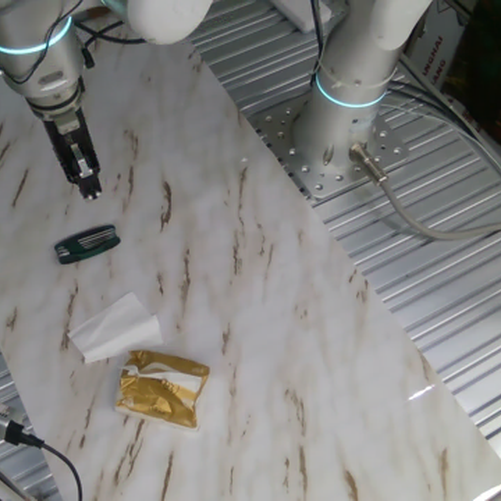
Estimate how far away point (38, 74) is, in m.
0.73
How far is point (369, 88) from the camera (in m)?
1.06
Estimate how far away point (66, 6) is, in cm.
70.0
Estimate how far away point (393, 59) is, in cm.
102.0
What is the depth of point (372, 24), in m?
0.93
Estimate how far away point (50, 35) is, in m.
0.69
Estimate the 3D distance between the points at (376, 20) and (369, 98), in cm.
18.2
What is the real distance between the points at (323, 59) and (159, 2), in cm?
52.7
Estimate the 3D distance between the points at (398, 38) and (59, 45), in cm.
54.0
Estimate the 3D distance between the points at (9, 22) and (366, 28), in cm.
54.1
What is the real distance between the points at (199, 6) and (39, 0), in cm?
16.3
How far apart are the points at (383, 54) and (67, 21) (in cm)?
52.3
